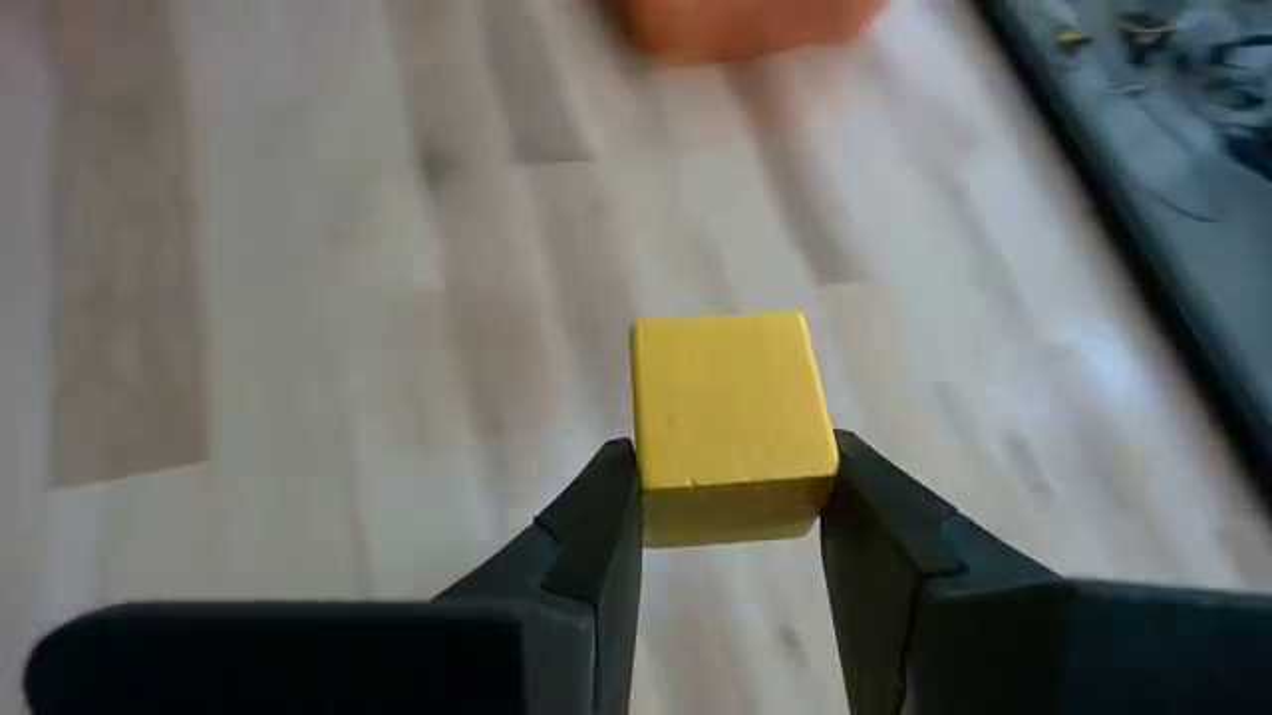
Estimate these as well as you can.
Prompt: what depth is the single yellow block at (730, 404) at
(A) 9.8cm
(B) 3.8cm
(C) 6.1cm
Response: (A)

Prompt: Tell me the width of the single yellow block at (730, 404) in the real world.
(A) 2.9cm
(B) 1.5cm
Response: (A)

